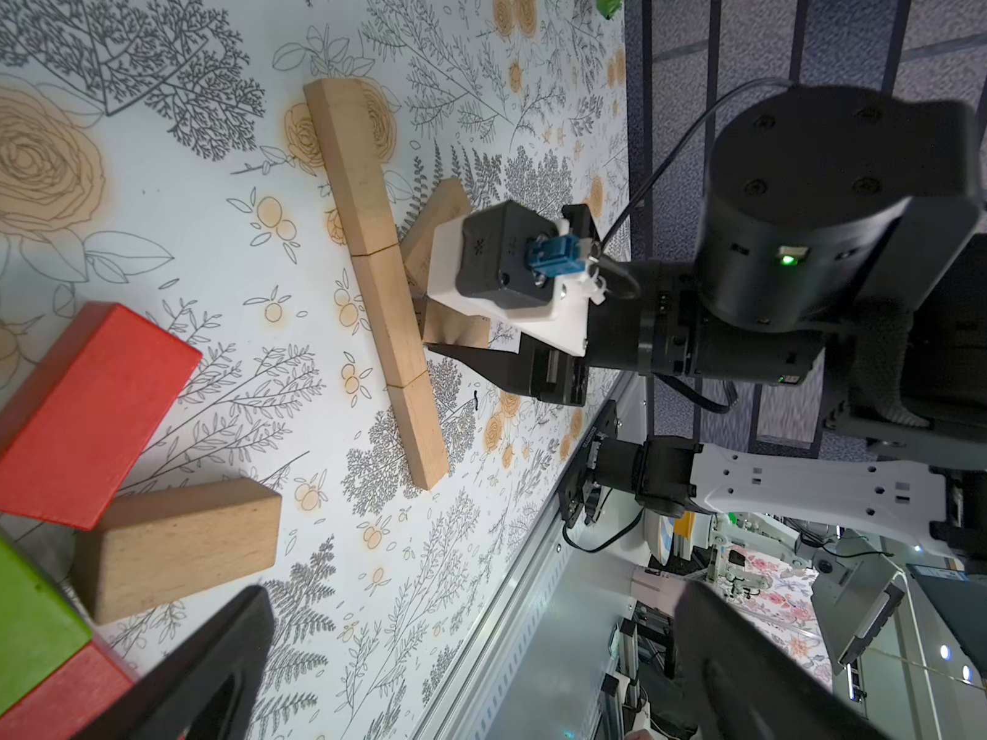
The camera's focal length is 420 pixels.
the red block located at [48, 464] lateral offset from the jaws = 11.7 centimeters to the left.
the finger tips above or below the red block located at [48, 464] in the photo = Below.
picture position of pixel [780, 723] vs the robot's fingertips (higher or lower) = Lower.
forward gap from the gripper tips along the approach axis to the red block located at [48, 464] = 3.0 centimeters.
